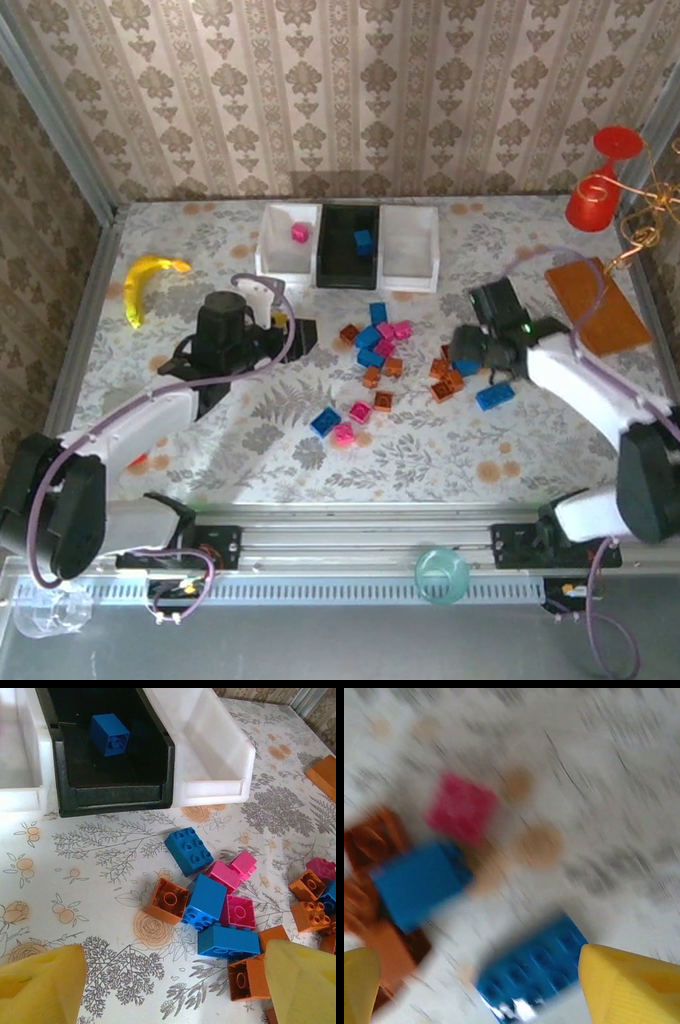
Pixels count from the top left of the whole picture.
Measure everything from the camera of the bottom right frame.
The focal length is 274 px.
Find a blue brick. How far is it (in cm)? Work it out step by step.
Pixel: (533, 968)
Opposite edges: (488, 1007), (584, 938)
Apparent span = sqrt((584 - 488)^2 + (1007 - 938)^2) = 118 px
Real span: about 6.2 cm
Distance = focal length * real span / apparent span = 274 * 6.2 / 118 = 14.4 cm
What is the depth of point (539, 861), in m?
0.162
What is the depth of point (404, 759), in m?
0.170
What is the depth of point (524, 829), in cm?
16.3
